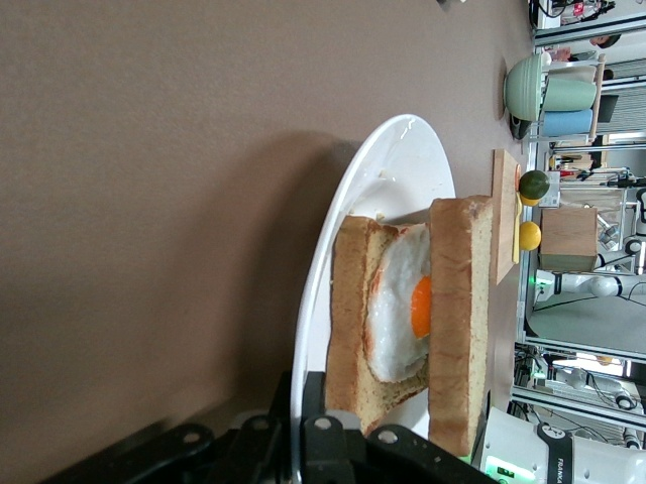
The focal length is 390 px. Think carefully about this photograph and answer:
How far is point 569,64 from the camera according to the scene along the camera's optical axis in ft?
3.184

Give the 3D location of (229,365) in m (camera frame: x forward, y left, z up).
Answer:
(0.140, 0.035, -0.043)

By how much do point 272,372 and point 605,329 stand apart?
2460 millimetres

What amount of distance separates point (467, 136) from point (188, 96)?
422mm

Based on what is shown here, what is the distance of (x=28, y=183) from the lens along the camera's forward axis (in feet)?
0.273

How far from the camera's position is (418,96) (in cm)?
30.2

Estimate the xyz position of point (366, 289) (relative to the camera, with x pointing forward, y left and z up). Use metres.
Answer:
(0.184, -0.019, -0.020)

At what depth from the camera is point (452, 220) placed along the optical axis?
16.7 centimetres

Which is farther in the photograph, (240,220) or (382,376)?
(382,376)

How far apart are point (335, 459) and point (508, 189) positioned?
2.445 feet

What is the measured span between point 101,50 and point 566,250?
3115mm

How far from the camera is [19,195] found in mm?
82

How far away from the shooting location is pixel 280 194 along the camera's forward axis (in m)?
0.159

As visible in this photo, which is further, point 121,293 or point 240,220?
point 240,220

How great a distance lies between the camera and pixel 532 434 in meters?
0.701

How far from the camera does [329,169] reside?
192mm

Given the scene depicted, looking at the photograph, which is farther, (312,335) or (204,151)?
(312,335)

